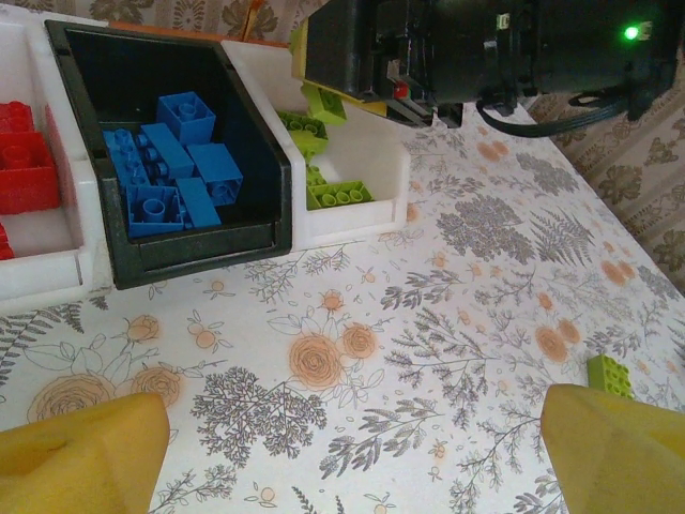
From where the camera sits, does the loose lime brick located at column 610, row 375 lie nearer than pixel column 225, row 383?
no
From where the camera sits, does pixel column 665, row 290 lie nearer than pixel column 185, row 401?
no
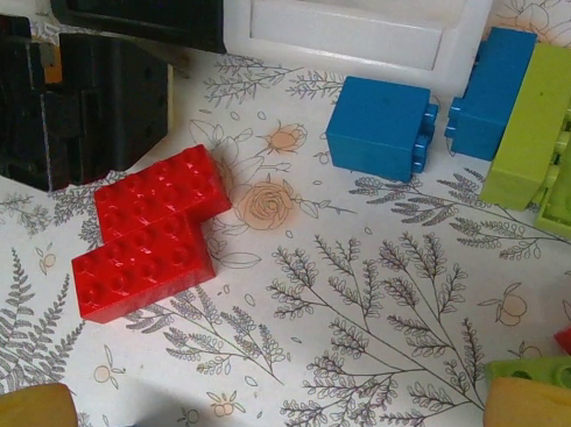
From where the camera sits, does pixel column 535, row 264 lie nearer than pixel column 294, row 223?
yes
